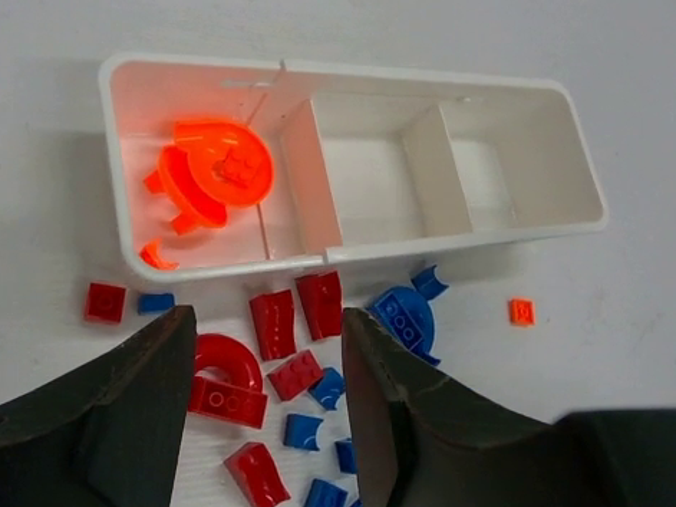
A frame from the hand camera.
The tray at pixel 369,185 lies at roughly 34.1 cm from the camera.
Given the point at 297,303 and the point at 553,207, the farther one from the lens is the point at 553,207.
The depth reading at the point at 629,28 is 55.0 cm.
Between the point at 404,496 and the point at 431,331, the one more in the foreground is the point at 404,496.
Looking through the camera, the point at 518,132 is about 38.6 cm away.
